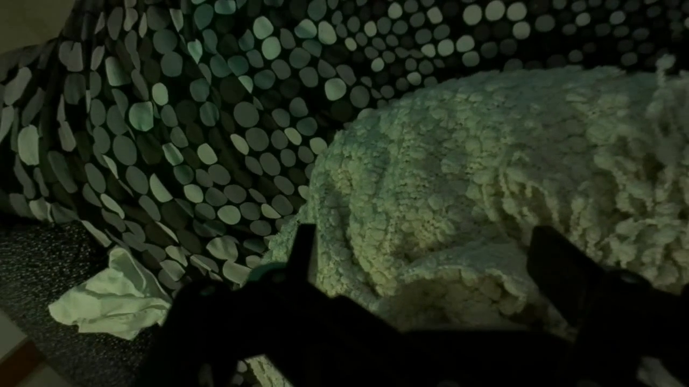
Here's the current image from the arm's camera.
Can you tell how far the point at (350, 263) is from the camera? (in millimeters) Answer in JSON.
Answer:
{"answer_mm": 256}
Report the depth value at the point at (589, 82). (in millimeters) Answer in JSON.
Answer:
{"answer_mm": 220}
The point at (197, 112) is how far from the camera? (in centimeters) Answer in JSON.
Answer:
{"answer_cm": 47.2}
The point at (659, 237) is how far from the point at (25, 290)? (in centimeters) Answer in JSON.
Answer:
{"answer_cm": 110.8}
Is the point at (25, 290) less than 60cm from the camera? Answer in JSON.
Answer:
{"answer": false}
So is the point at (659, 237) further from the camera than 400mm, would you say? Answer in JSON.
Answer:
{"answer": false}
